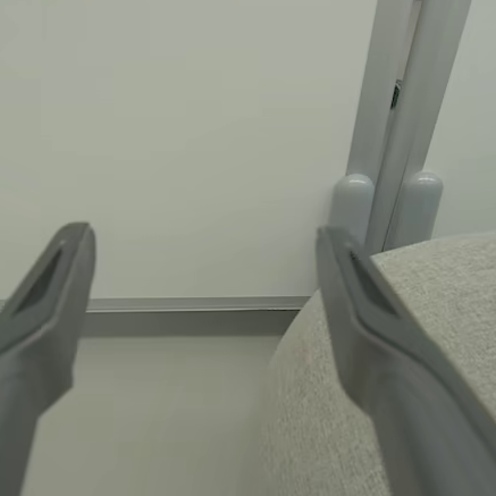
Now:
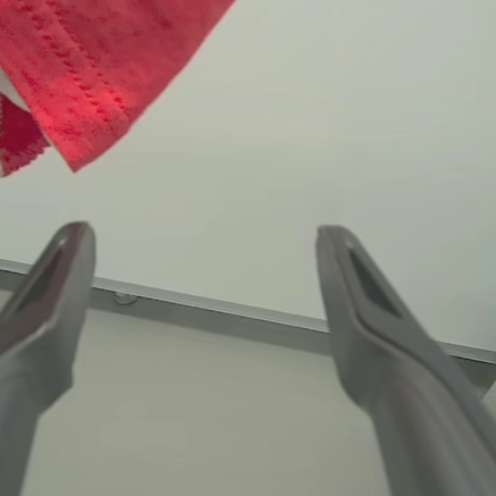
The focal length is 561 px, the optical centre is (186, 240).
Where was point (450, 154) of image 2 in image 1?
[206, 71]
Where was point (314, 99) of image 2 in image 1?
[23, 16]
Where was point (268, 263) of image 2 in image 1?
[24, 241]
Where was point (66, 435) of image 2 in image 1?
out of view
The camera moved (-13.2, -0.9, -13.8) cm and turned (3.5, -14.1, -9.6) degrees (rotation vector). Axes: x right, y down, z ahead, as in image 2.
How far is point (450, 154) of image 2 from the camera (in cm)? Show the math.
Match in image 1: (206, 71)
Lens distortion: small
Corrected for the turn = (206, 71) rotated by (-3.5, 14.1, 9.6) degrees = (373, 119)
Parallax in x = 373 - 450 = -77 px
Pixels from centre = 373 - 186 = 187 px
Depth = (focal length × move right - pixels from centre × move ahead) / parallax = (561 × (-13.2) - 187 × (-13.8)) / (-77) = (-7405.2 - (-2580.6)) / (-77) = -4824.6 / (-77) = 62.7 cm
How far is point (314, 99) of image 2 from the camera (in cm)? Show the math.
Match in image 1: (23, 16)
Lens distortion: small
Corrected for the turn = (23, 16) rotated by (-3.5, 14.1, 9.6) degrees = (201, 50)
Parallax in x = 201 - 314 = -113 px
Pixels from centre = 201 - 186 = 15 px
Depth = (focal length × move right - pixels from centre × move ahead) / parallax = (561 × (-13.2) - 15 × (-13.8)) / (-113) = (-7405.2 - (-207)) / (-113) = -7198.2 / (-113) = 63.7 cm
